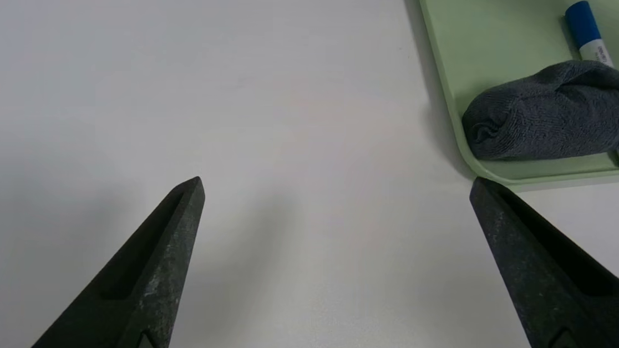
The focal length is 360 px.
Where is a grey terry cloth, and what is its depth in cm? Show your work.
Pixel: (571, 111)
Opposite edges: (550, 66), (563, 157)
Size in pixels = √((563 − 550)² + (157 − 66)²) = 92 px
True size ≈ 6.0 cm
Depth = focal length × true size / size in pixels = 360 × 6.0 / 92 = 23.5 cm
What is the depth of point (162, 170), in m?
0.22
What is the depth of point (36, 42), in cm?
23.2
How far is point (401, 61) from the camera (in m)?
0.27
